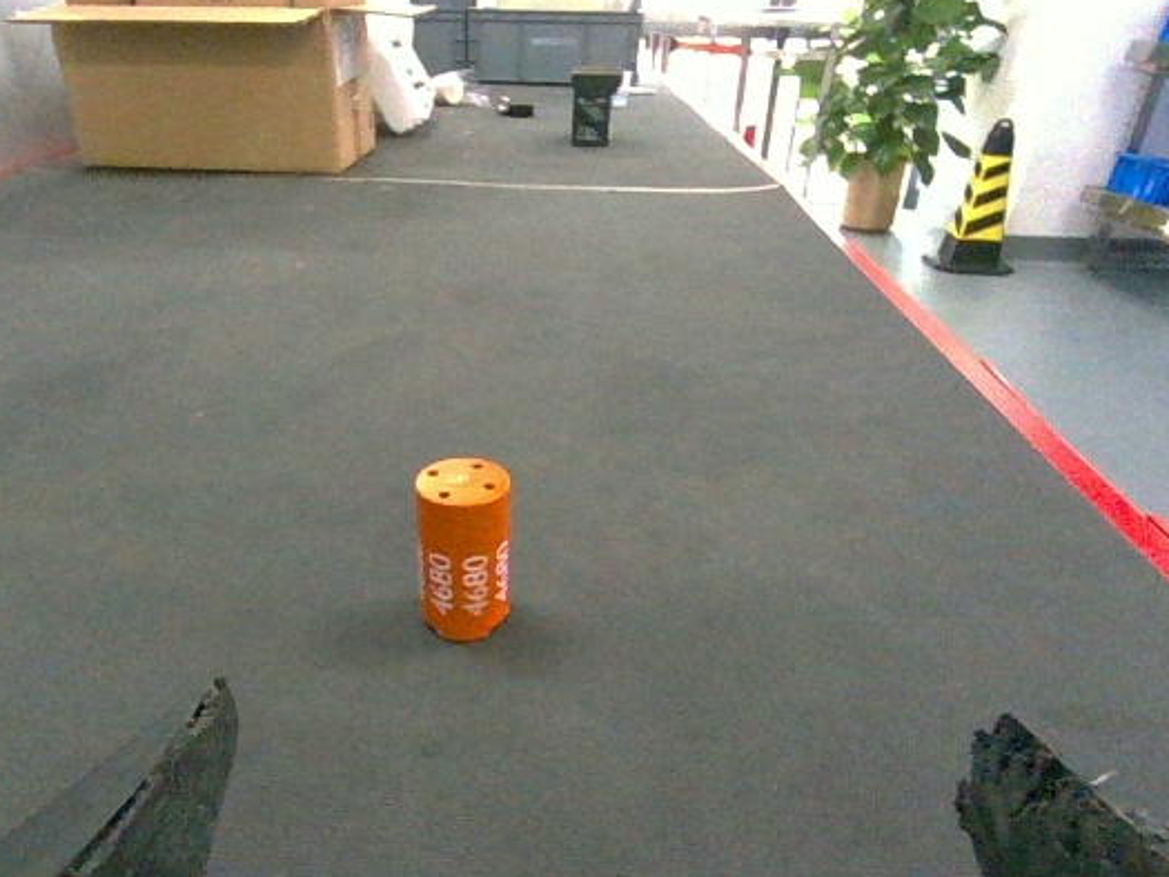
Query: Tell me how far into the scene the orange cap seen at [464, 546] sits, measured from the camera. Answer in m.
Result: 0.402m
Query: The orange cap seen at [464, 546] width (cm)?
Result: 4.1cm
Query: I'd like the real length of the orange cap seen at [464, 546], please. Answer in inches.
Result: 3.5in
